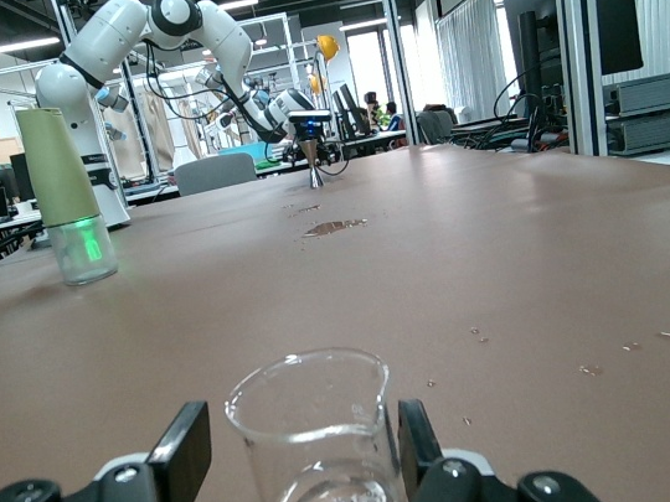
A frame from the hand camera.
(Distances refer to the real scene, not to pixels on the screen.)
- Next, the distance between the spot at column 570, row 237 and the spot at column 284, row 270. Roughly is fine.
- ~28 centimeters
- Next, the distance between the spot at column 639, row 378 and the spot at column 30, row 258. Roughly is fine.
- ~111 centimeters
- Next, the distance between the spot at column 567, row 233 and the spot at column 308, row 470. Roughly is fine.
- ~34 centimeters
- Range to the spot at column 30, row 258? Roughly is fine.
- The spot at column 30, row 258 sits about 101 centimeters away.
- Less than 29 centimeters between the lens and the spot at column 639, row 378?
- yep
